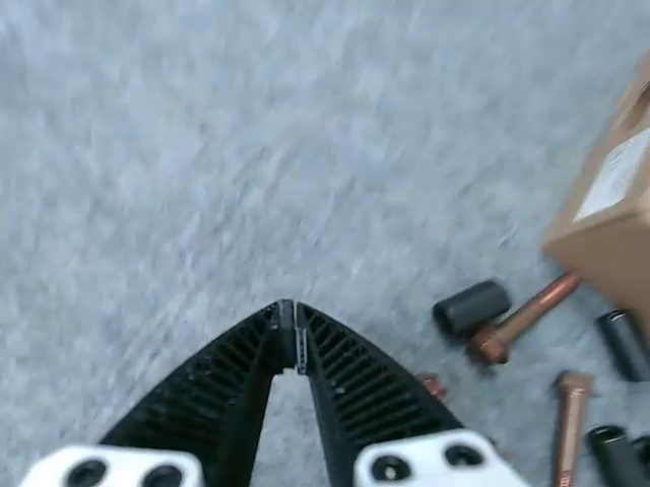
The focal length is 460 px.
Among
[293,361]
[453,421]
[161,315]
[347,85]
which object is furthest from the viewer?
[347,85]

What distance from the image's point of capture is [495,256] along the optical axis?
0.731ft

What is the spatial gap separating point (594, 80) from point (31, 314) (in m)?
0.297

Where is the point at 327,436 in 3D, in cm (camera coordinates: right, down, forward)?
(0.3, 3.8, 8.7)

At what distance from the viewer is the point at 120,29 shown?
0.732ft

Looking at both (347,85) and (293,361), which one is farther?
(347,85)

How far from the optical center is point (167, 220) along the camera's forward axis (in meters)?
0.200

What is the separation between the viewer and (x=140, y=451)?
0.246ft

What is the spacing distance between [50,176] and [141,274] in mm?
58

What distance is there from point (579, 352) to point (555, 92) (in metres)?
0.135

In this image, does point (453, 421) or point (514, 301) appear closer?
point (453, 421)

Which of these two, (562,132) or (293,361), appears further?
(562,132)

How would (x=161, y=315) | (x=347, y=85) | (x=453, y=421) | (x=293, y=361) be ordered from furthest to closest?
(x=347, y=85) → (x=161, y=315) → (x=293, y=361) → (x=453, y=421)

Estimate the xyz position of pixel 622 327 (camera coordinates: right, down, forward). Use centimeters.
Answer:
(13.9, 4.0, 20.8)

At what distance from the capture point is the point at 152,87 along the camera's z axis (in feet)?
0.712

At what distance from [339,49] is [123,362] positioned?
7.15 inches

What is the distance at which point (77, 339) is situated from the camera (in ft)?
0.601

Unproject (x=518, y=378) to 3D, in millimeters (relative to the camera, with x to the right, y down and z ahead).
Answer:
(93, 64, 210)

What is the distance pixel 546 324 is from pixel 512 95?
11.9 cm

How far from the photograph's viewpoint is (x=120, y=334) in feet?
0.610

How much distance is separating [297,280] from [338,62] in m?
0.117

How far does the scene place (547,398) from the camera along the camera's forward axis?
0.693ft

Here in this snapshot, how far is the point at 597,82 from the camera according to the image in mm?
253
